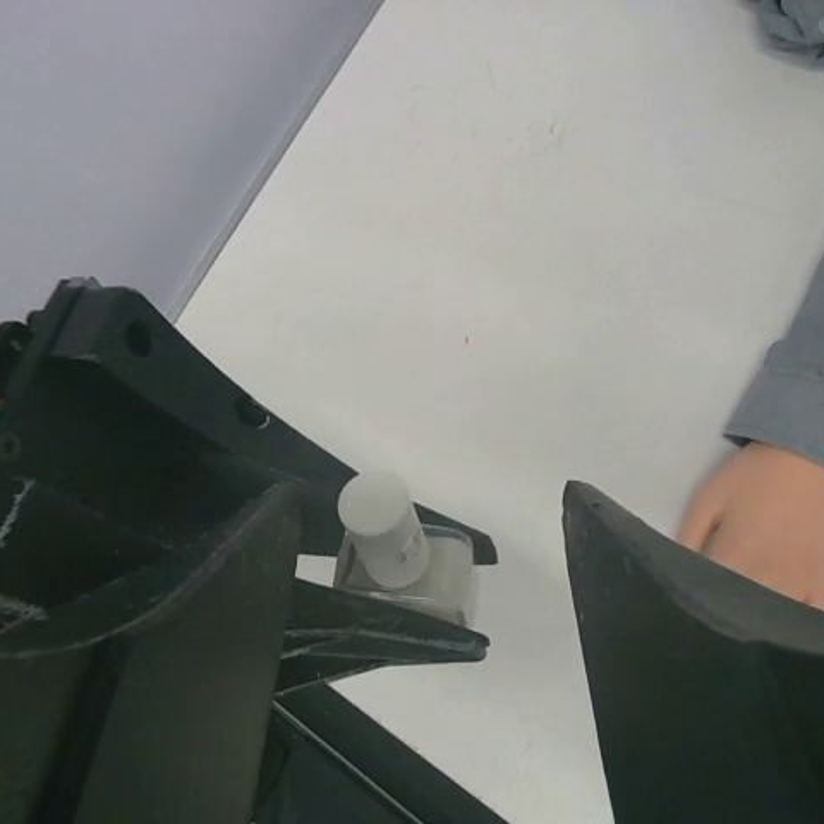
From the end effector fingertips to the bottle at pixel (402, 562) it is 0.017 metres.
